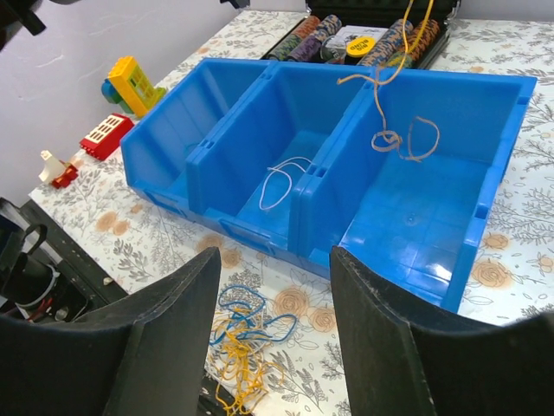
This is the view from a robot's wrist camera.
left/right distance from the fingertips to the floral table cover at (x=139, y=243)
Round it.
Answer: left 20cm
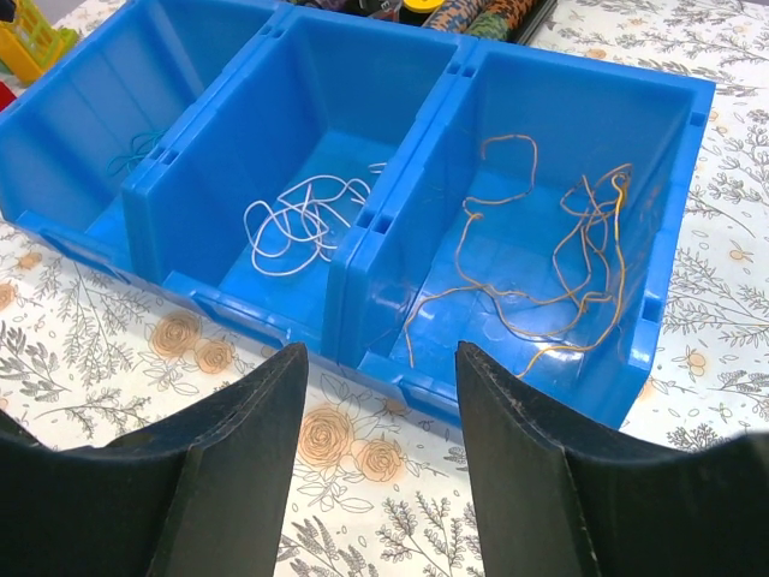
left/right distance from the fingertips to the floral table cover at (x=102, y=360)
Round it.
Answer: left 22cm
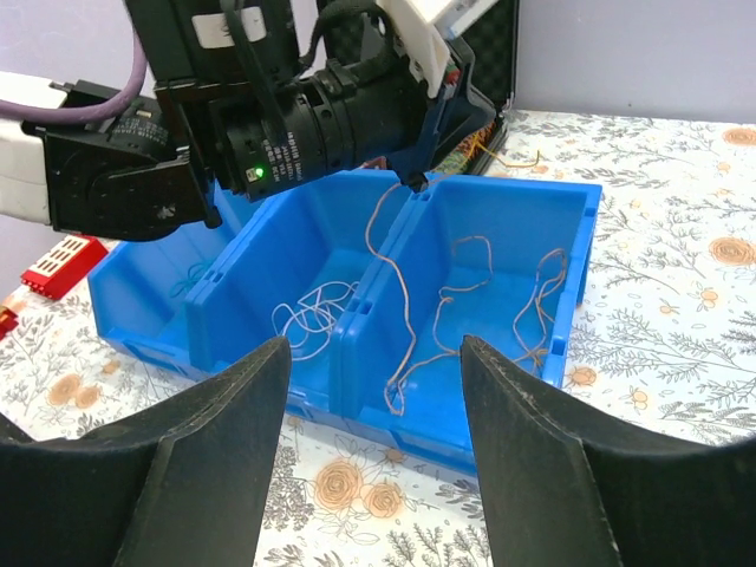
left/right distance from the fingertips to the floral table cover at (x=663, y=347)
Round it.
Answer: right 25cm
